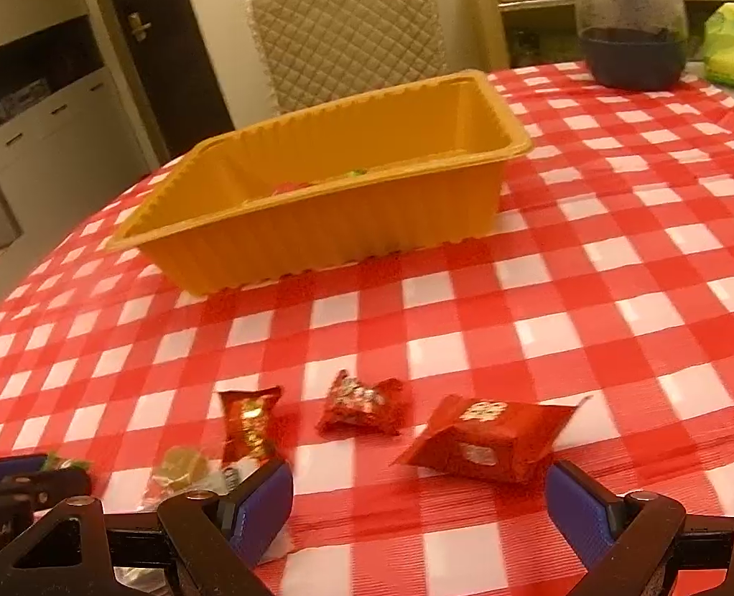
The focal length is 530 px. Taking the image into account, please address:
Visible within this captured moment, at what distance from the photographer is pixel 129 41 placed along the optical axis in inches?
112.15

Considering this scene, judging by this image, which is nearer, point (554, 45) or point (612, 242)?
point (612, 242)

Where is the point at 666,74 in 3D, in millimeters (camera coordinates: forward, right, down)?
(485, 318, -253)

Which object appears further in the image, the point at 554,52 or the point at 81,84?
the point at 81,84

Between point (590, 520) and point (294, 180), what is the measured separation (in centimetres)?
44.1

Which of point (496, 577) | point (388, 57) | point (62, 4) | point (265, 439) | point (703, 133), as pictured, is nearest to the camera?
point (496, 577)

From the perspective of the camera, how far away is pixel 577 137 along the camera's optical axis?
0.43m

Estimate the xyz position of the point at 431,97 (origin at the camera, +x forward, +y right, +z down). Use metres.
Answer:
(0.449, 0.054, -0.178)

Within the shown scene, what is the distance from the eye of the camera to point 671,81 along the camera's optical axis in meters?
0.49

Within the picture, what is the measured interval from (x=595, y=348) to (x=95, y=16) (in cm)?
344.1

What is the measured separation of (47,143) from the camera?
2267 millimetres

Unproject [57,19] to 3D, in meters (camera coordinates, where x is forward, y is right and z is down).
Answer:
(2.326, -1.743, -1.561)

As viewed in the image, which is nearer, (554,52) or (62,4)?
(554,52)

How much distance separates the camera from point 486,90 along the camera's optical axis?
38.8 cm

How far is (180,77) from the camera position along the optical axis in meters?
2.99

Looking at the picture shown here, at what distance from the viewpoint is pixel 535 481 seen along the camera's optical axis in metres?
0.19

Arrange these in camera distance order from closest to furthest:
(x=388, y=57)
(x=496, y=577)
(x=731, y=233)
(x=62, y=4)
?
1. (x=496, y=577)
2. (x=731, y=233)
3. (x=388, y=57)
4. (x=62, y=4)

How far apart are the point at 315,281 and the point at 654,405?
0.22 m

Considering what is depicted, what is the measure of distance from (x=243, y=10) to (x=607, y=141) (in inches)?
49.83

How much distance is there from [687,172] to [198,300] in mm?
371

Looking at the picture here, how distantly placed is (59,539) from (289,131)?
1.460 feet

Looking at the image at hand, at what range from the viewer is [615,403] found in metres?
0.21

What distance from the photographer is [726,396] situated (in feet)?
0.62
